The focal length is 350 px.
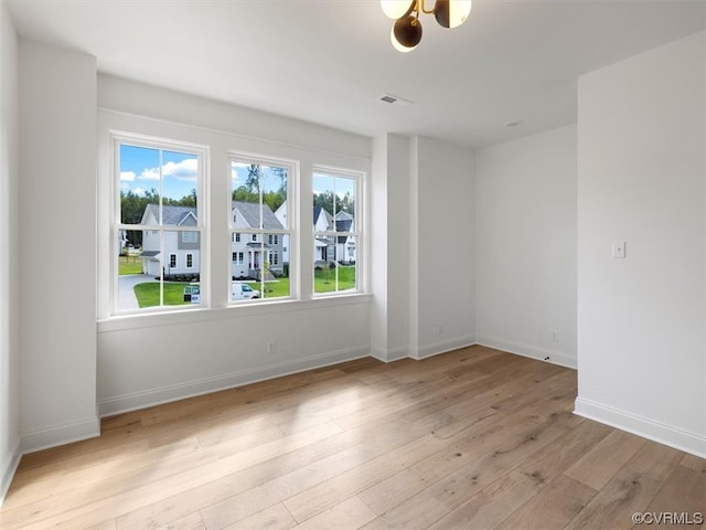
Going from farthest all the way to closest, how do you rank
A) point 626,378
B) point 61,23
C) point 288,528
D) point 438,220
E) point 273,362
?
point 438,220 > point 273,362 > point 626,378 > point 61,23 > point 288,528

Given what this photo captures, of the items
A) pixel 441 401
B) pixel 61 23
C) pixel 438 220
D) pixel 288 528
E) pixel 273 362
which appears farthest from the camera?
pixel 438 220

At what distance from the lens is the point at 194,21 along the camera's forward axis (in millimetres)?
2152

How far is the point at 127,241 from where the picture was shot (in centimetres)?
305

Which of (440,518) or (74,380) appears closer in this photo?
(440,518)

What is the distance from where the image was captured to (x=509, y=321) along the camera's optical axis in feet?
15.2

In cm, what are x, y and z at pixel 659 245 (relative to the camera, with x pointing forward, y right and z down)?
(247, 214, -14)

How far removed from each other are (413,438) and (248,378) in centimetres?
179

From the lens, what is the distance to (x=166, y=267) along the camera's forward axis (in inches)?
127

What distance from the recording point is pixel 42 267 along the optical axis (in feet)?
7.82

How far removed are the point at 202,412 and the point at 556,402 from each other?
3.06 metres

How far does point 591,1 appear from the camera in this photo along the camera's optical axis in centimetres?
197

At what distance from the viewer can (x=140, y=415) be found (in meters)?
2.87

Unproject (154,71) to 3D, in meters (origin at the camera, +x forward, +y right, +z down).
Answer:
(2.75, -1.55, -1.51)

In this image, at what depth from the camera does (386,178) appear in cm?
423

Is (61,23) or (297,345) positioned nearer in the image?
(61,23)

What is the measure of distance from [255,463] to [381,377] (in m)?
1.76

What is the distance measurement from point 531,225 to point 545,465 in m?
2.95

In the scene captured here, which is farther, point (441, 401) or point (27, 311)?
point (441, 401)

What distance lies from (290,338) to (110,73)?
9.23 ft

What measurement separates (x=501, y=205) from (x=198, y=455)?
4316 mm

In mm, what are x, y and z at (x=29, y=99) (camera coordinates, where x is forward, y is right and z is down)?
(2336, -2144, -1092)

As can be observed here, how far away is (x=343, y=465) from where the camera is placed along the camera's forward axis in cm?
222
